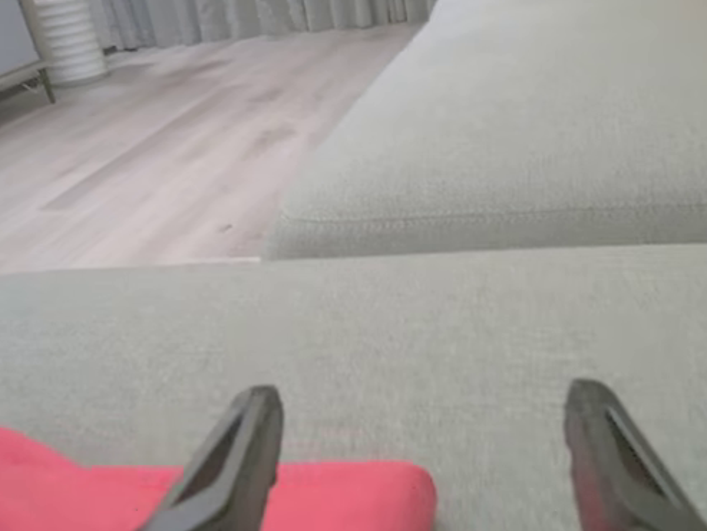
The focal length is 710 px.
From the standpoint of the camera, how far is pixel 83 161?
2.21 meters

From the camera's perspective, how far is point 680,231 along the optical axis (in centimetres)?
52.5

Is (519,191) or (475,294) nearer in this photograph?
(475,294)

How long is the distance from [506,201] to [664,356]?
30.4 centimetres

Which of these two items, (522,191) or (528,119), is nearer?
(522,191)

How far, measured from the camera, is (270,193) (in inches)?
67.25

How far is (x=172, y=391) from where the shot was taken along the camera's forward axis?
1.029 ft

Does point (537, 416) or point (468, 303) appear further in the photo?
point (468, 303)

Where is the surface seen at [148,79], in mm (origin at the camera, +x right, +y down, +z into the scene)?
(-881, -795, 3253)

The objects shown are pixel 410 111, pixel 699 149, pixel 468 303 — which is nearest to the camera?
pixel 468 303

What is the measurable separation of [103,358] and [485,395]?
19.2 centimetres

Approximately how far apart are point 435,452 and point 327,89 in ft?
7.91

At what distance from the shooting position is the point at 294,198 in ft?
2.14

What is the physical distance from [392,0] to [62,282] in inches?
136.82

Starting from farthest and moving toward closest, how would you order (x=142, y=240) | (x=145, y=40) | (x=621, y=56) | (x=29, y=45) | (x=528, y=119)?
1. (x=145, y=40)
2. (x=29, y=45)
3. (x=142, y=240)
4. (x=621, y=56)
5. (x=528, y=119)

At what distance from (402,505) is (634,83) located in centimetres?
62.6

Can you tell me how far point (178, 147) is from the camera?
2175mm

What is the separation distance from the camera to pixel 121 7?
13.256 feet

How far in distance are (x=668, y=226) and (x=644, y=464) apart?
488mm

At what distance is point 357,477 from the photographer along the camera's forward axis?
208mm

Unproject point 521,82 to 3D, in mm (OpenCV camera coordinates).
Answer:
(180, -194, 768)

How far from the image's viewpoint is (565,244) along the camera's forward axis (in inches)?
21.76

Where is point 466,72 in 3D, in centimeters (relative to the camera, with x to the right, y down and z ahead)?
(13.3, -22.3, 84.4)
